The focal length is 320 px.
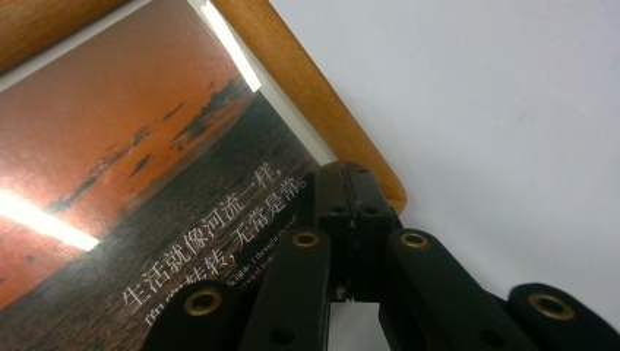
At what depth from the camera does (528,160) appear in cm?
14.4

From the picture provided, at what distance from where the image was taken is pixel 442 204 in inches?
5.36

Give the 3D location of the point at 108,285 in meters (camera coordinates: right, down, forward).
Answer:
(-0.064, 0.035, 0.101)

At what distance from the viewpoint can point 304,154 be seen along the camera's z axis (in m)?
0.132

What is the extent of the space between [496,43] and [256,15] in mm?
135

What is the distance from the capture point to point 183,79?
130 millimetres

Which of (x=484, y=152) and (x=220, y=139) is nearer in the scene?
(x=220, y=139)

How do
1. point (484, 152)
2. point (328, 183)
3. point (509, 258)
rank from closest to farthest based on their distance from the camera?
point (328, 183)
point (509, 258)
point (484, 152)

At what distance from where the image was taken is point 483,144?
0.149 meters

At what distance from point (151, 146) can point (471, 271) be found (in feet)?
0.434

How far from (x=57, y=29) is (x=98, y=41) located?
0.016 m

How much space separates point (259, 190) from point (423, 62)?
117mm

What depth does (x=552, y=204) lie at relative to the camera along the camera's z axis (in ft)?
0.442

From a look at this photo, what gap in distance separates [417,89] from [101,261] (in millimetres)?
156

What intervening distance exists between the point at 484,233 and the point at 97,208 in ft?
0.486

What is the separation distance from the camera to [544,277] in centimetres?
12.2

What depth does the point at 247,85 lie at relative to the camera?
137mm

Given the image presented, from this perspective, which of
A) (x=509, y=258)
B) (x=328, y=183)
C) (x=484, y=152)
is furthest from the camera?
(x=484, y=152)

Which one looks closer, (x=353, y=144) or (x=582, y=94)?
(x=353, y=144)

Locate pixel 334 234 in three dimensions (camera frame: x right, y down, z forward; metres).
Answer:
(0.006, 0.015, 0.079)

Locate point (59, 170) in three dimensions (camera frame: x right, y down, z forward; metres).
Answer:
(-0.088, -0.002, 0.111)

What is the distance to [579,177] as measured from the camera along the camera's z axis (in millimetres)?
140

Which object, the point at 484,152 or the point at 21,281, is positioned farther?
the point at 484,152
